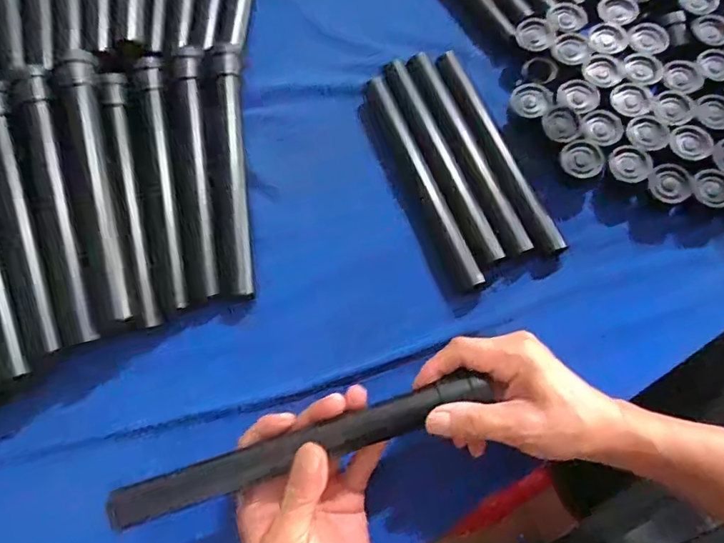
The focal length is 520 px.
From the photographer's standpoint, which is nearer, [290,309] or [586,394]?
[586,394]

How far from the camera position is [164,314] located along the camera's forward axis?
0.443 metres

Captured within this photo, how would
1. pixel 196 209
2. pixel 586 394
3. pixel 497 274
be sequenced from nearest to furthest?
pixel 586 394, pixel 497 274, pixel 196 209

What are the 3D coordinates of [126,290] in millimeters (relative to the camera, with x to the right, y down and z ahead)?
(-183, 14, 442)

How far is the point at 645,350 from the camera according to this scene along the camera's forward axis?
1.394 feet

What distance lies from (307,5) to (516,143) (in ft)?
0.877

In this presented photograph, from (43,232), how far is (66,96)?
11.9 cm

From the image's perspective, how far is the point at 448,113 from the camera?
469 millimetres

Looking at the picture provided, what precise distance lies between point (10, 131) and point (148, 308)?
0.635ft

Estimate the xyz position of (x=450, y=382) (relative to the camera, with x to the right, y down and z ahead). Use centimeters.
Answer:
(6.1, 7.5, 35.1)

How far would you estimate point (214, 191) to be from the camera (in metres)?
0.473

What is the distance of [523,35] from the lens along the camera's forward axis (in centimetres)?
47.4

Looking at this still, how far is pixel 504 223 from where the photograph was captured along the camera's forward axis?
1.404 ft

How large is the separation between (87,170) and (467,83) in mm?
334

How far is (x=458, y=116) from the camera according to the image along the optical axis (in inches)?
18.37

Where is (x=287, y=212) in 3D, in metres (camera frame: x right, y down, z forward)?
(-0.063, -0.053, 0.473)

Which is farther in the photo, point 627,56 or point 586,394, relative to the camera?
point 627,56

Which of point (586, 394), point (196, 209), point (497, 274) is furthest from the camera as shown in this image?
point (196, 209)

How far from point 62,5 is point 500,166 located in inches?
17.31

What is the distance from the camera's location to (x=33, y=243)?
45.0 centimetres

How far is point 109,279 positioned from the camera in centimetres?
44.2

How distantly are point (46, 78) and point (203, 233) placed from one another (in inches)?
7.65
